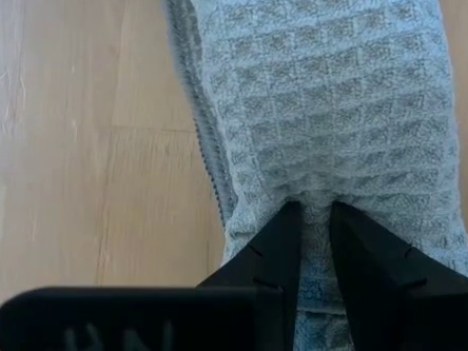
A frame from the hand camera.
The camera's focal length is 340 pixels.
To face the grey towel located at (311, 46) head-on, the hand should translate 2 mm to the left and 54 mm up.
